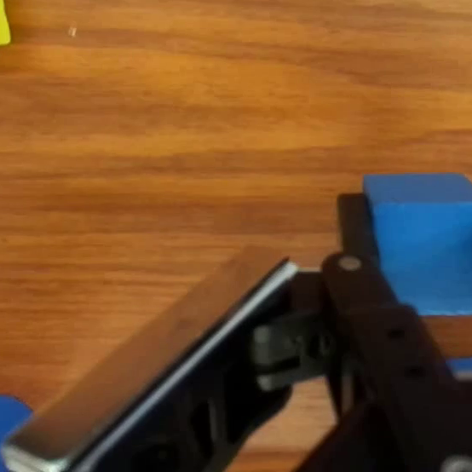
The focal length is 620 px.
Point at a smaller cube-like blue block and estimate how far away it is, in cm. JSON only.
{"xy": [430, 209], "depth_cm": 15.4}
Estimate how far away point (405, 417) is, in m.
0.076
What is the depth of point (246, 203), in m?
0.215
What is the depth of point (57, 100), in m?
0.206
